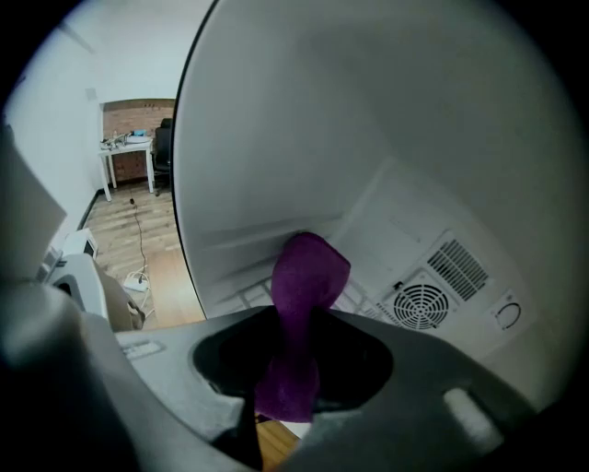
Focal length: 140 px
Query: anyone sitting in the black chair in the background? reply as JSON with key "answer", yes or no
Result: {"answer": "no"}
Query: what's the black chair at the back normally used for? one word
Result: Sitting
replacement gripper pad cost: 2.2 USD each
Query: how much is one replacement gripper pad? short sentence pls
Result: One replacement gripper pad costs 2.2 USD.
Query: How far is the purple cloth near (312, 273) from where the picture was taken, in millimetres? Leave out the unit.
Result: 104
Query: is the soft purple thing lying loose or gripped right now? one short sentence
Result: It's gripped between the two black fingers.
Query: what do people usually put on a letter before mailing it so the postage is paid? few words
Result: A postage stamp
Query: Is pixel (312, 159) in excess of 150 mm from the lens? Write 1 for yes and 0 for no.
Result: 0
